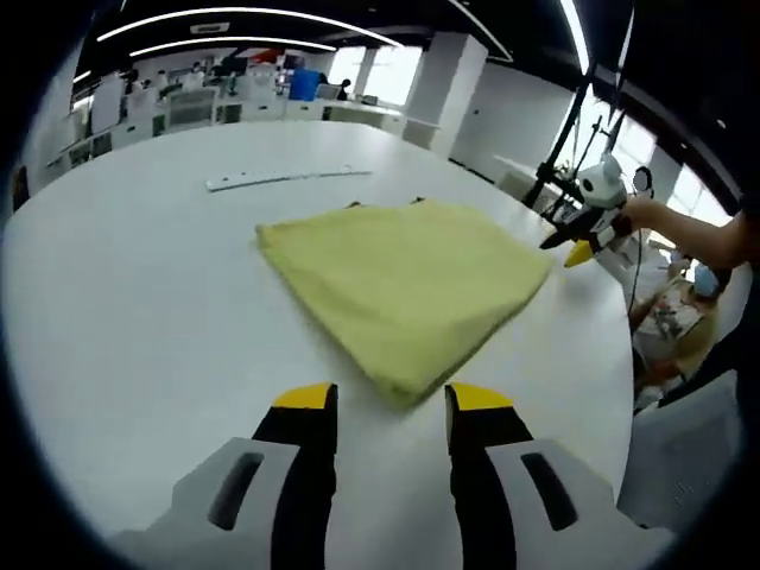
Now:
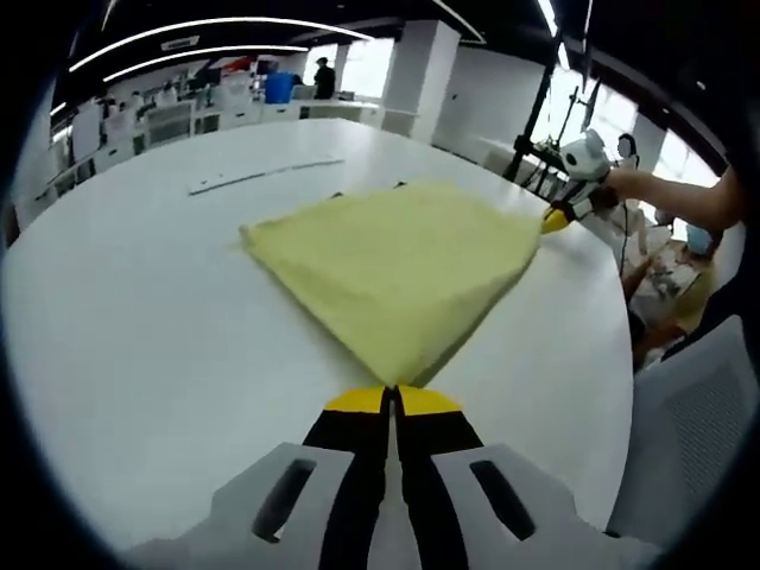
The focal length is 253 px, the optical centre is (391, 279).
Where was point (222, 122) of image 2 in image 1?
[244, 113]
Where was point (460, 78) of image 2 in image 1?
[484, 95]
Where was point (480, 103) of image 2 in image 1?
[501, 121]
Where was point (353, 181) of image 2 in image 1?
[371, 191]
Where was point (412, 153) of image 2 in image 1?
[431, 168]
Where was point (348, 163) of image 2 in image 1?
[370, 173]
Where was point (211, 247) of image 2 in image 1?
[227, 250]
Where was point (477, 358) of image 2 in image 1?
hidden
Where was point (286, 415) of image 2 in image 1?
hidden
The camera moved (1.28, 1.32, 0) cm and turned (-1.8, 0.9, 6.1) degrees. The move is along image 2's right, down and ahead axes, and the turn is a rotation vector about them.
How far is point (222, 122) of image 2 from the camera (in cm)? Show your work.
In image 1: (244, 113)
Lens distortion: too large to triangulate
Estimated depth ≈ 142.9 cm
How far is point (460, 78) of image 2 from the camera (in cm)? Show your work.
In image 1: (484, 95)
Lens distortion: too large to triangulate
Estimated depth ≈ 382.7 cm
